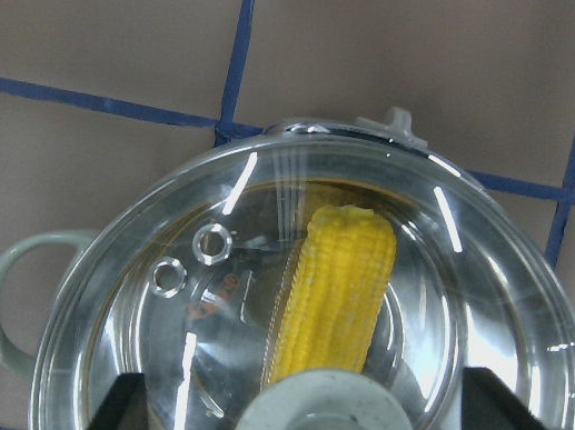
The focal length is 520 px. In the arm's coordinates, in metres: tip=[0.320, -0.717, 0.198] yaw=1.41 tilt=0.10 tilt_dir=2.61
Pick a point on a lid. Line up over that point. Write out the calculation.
Lid: pixel (182, 328)
Spot straight below the gripper: (274, 286)
Offset right in the picture ~ -0.054 m
Offset up in the picture ~ -0.021 m
Picture right, in the arm's axes = (cos(yaw), sin(yaw)) = (cos(1.41), sin(1.41)) = (0.160, 0.987)
Picture up, in the arm's axes = (-sin(yaw), cos(yaw)) = (-0.987, 0.160)
Move = offset right * picture right + offset up * picture up = -0.054 * (0.160, 0.987) + (-0.021) * (-0.987, 0.160) = (0.012, -0.057) m
Target = tip + move = (0.320, -0.717) + (0.012, -0.057) = (0.332, -0.774) m
Length of the move = sqrt(0.012**2 + (-0.057)**2) = 0.058 m
Already lined up (within 0.02 m)? 0.058 >= 0.02, so no
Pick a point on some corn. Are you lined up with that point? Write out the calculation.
Corn: pixel (343, 282)
Spot straight below the gripper: (274, 286)
Offset right in the picture ~ 0.033 m
Offset up in the picture ~ 0.011 m
Picture right, in the arm's axes = (cos(yaw), sin(yaw)) = (cos(1.41), sin(1.41)) = (0.160, 0.987)
Picture up, in the arm's axes = (-sin(yaw), cos(yaw)) = (-0.987, 0.160)
Move = offset right * picture right + offset up * picture up = 0.033 * (0.160, 0.987) + 0.011 * (-0.987, 0.160) = (-0.006, 0.034) m
Target = tip + move = (0.320, -0.717) + (-0.006, 0.034) = (0.314, -0.683) m
Length of the move = sqrt((-0.006)**2 + 0.034**2) = 0.035 m
Lined up (within 0.02 m)? 0.035 >= 0.02, so no
